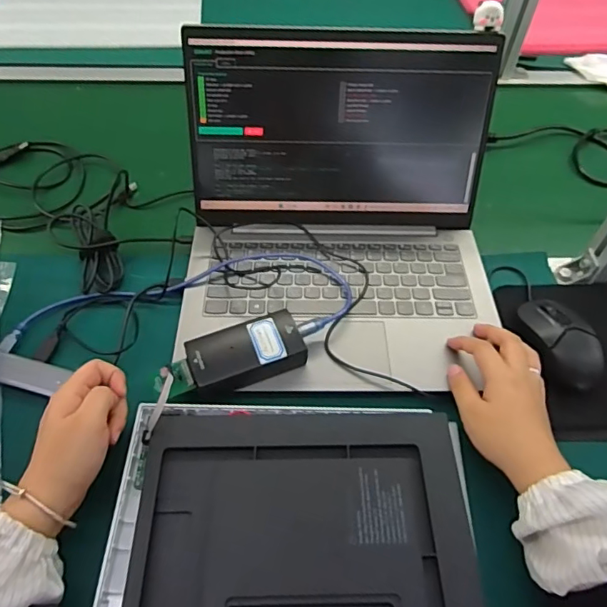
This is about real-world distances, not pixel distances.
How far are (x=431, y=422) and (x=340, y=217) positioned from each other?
0.883 feet

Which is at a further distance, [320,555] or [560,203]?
[560,203]

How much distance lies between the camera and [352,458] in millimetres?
415

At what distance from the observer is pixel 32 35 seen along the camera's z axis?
945 mm

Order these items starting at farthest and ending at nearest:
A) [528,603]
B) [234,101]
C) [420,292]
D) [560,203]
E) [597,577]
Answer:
1. [234,101]
2. [560,203]
3. [420,292]
4. [528,603]
5. [597,577]

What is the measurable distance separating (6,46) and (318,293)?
0.812m

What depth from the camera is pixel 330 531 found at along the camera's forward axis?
38.1 cm

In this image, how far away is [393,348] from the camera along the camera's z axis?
50.4 centimetres

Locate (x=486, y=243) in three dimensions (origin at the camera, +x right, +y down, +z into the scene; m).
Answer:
(0.234, -0.077, 0.655)

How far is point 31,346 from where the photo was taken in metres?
0.515

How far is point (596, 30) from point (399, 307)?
2.958ft

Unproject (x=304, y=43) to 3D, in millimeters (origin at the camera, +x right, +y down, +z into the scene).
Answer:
(1, -270, 533)

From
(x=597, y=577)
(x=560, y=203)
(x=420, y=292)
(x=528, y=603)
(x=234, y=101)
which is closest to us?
(x=597, y=577)

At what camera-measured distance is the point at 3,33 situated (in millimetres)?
923

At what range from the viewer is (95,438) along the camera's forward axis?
39.0 cm

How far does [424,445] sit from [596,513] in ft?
0.415

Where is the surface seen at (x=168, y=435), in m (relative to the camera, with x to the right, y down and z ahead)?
(-0.112, 0.109, 0.426)

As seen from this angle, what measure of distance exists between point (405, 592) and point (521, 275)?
370mm

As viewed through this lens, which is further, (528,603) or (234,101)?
(234,101)

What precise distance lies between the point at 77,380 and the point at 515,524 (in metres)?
0.366

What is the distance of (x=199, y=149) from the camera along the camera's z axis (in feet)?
1.842

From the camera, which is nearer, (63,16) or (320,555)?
(320,555)

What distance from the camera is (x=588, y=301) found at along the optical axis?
0.575 metres
